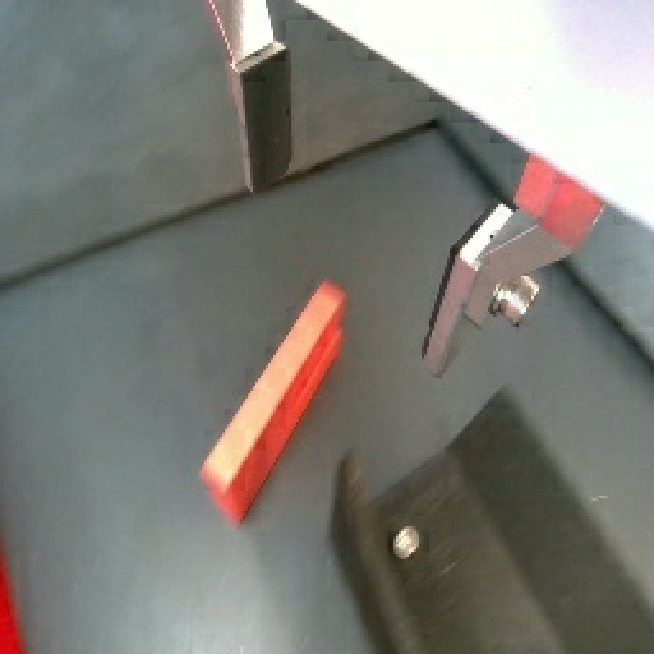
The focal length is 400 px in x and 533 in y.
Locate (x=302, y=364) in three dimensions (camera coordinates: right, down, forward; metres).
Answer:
(-0.009, 0.013, 0.211)

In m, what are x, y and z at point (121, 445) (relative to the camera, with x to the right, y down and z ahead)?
(-0.113, 0.050, 0.227)

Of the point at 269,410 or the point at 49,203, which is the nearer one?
the point at 269,410

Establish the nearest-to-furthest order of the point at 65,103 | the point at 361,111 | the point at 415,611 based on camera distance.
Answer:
the point at 415,611 → the point at 65,103 → the point at 361,111

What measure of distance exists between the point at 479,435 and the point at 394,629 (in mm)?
102

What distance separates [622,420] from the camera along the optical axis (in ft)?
0.799

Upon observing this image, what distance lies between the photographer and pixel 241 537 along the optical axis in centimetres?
20.6

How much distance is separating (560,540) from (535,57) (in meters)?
0.179

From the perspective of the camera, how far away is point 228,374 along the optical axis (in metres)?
0.251

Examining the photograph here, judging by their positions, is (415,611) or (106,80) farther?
(106,80)

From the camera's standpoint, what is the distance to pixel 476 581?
0.193 m

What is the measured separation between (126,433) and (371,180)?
0.238 metres

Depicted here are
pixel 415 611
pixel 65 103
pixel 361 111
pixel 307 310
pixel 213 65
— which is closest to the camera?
pixel 415 611

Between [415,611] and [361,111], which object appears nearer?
[415,611]

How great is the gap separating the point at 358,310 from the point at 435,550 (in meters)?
0.125

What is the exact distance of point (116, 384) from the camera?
0.803 ft

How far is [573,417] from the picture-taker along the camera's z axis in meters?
0.244

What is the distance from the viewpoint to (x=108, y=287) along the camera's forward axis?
0.279m

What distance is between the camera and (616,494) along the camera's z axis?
0.222 m

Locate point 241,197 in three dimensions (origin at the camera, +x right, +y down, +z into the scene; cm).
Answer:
(-6.3, -8.1, 32.6)

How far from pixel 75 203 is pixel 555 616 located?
13.49 inches

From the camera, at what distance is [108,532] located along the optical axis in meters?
0.205

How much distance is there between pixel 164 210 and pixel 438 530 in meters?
0.249
